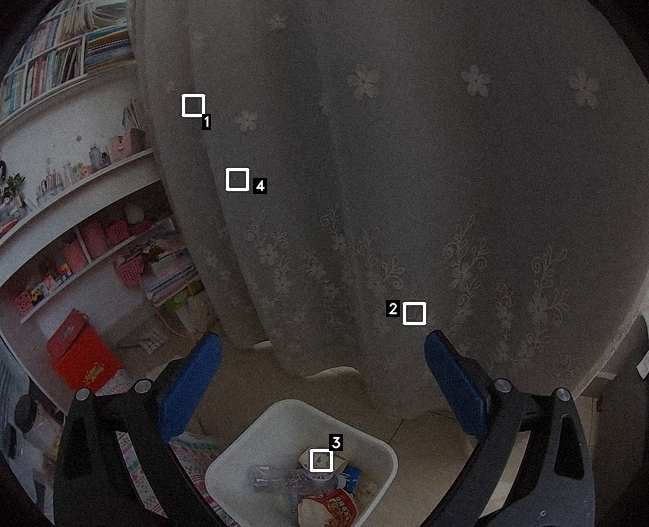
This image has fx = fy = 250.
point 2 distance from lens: 32 cm
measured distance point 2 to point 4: 36 cm
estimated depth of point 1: 44 cm
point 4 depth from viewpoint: 40 cm
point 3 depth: 39 cm
